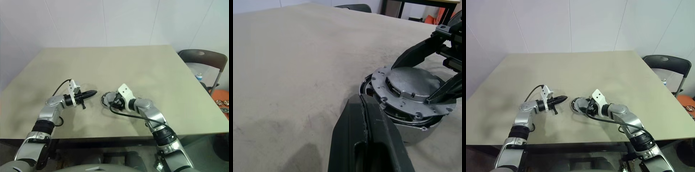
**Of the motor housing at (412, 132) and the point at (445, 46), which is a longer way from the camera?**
point at (445, 46)

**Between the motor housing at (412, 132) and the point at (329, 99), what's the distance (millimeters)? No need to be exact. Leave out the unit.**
103

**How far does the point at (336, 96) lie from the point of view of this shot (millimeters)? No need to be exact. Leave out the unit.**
188

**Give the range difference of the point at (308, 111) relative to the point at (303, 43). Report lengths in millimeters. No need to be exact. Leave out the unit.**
-162

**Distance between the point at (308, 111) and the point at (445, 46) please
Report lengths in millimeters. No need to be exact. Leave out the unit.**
200

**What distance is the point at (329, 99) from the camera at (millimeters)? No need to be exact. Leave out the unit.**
183

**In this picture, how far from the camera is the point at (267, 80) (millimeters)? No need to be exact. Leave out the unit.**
207

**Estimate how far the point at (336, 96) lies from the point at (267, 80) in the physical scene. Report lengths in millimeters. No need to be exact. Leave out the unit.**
109

